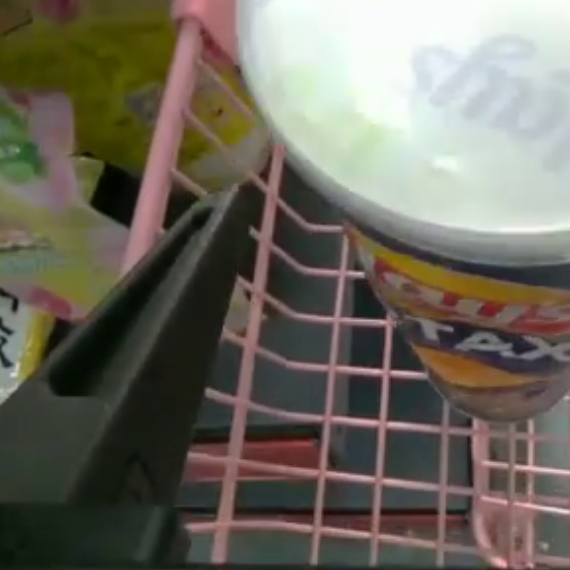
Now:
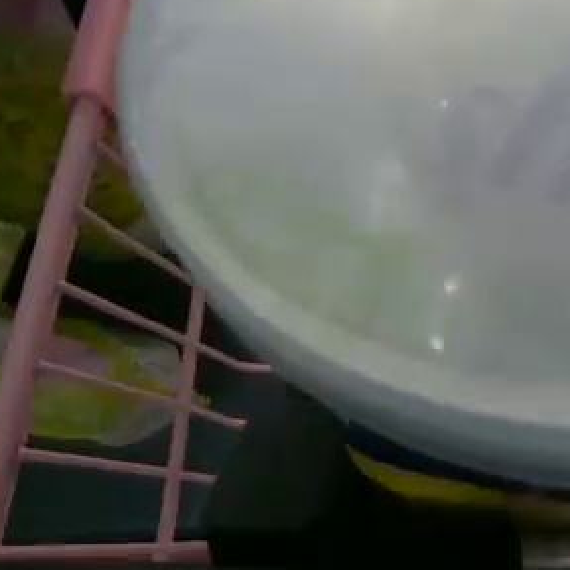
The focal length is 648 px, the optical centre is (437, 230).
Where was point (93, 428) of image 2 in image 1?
hidden
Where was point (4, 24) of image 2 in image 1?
out of view
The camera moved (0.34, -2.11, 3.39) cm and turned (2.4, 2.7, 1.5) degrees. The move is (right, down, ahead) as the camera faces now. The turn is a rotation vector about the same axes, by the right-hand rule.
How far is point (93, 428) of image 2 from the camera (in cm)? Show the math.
Match in image 1: hidden, so can't triangulate
Depth ≈ 32.9 cm
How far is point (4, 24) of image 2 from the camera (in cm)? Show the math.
Match in image 1: out of view, so can't triangulate
Depth ≈ 25.4 cm
